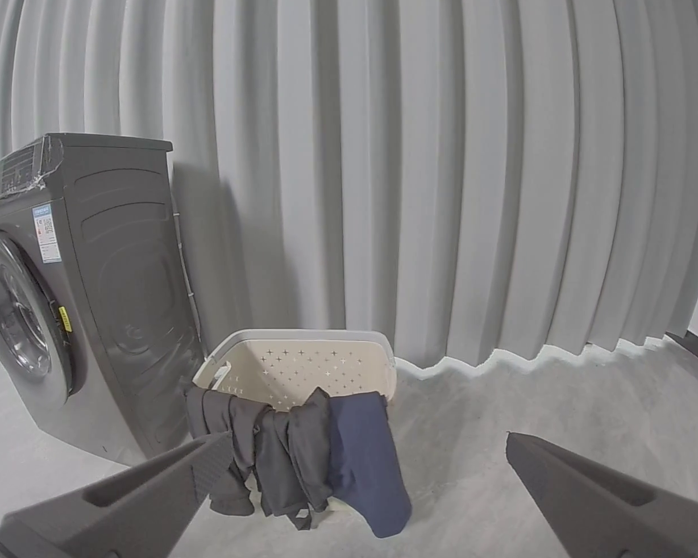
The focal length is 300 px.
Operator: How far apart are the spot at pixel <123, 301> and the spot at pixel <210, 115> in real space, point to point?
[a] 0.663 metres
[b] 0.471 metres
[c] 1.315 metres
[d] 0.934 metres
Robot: a
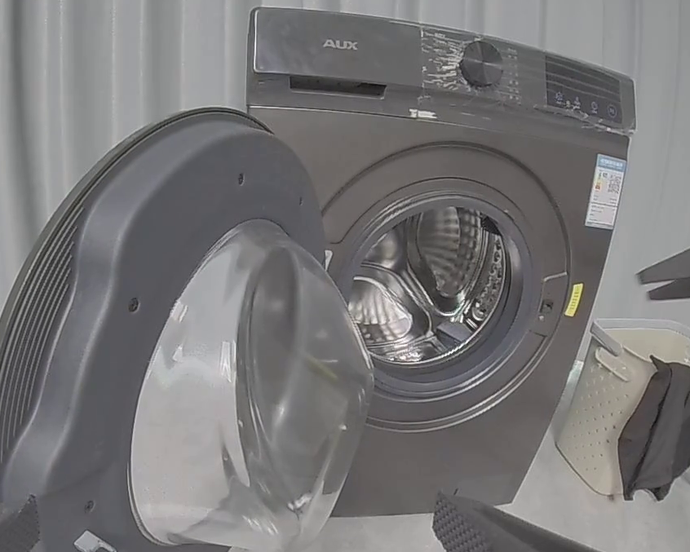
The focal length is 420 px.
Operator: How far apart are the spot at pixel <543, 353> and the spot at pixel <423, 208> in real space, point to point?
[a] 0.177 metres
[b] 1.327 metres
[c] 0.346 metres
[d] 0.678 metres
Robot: c
